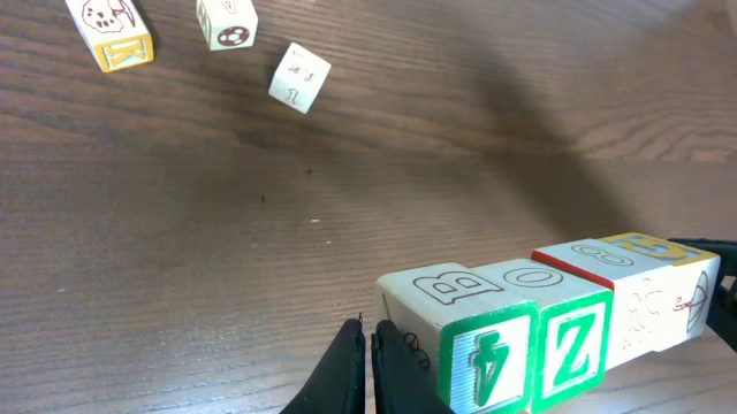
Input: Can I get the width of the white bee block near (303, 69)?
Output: 2.9 centimeters
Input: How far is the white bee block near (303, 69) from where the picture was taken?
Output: 24.9 centimeters
